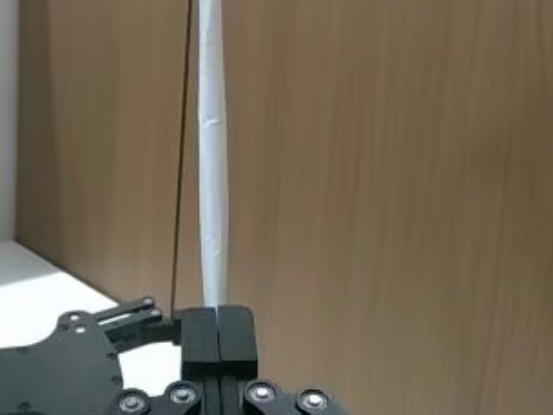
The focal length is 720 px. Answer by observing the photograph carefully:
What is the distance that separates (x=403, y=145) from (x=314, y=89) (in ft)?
0.294

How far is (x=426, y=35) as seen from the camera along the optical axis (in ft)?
1.614

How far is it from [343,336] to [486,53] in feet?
0.802

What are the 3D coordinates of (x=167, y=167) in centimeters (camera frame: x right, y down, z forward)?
(-10.9, -4.0, 70.6)

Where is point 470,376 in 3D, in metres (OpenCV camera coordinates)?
(0.128, 0.112, 0.510)

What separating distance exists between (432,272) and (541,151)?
115 millimetres

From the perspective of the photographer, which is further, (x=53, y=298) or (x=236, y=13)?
(x=53, y=298)

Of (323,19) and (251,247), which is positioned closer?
(323,19)

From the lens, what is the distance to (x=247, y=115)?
2.040ft

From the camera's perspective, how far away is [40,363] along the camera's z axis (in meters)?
0.316

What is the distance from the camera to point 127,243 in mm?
774

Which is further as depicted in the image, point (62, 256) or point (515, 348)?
point (62, 256)

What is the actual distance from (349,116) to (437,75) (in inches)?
3.16

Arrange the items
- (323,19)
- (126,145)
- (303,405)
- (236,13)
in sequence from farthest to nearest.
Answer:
(126,145) > (236,13) > (323,19) > (303,405)

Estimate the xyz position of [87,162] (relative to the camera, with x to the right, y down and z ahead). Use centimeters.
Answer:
(-21.9, -5.3, 81.0)

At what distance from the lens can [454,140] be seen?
49.1cm

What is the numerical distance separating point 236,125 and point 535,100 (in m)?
0.263

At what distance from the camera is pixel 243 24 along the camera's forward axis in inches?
23.94

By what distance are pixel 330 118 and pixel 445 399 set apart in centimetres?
21.8

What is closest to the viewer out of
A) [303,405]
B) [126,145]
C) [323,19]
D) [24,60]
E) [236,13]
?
[303,405]

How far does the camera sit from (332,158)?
1.850ft

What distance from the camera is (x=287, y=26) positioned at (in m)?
0.575

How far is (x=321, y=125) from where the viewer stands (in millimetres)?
568
